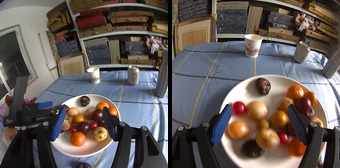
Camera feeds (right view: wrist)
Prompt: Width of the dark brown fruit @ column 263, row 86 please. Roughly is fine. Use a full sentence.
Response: In reality, the dark brown fruit @ column 263, row 86 is 0.04 metres wide.

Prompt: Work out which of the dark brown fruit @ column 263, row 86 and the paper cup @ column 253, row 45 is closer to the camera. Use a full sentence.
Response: From the camera's viewpoint, the closer of the dark brown fruit @ column 263, row 86 and the paper cup @ column 253, row 45 is the dark brown fruit.

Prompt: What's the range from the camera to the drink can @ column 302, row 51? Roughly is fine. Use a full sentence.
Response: Measured from the camera, the drink can @ column 302, row 51 is 0.36 metres away.

